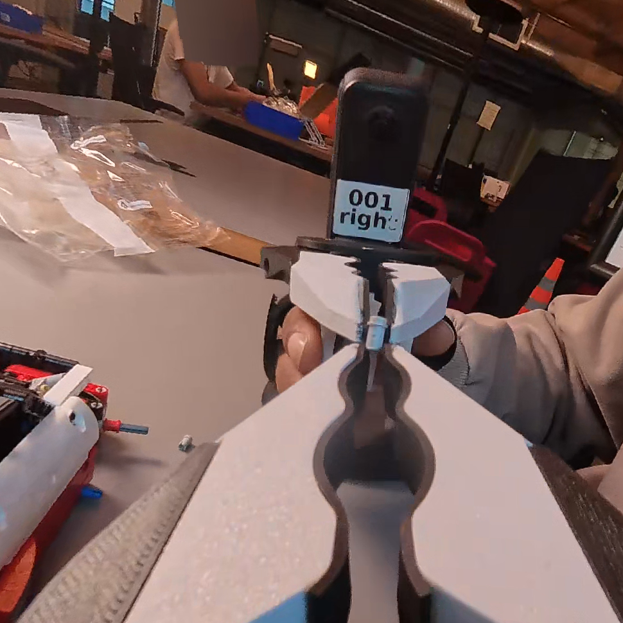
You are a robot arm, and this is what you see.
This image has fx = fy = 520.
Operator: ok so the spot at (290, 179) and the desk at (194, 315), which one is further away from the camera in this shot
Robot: spot at (290, 179)
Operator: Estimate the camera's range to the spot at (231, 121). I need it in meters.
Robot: 2.78
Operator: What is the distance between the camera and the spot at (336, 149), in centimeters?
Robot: 28
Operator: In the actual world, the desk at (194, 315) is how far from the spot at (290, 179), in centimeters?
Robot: 103
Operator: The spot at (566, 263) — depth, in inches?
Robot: 111
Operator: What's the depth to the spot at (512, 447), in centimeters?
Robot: 9
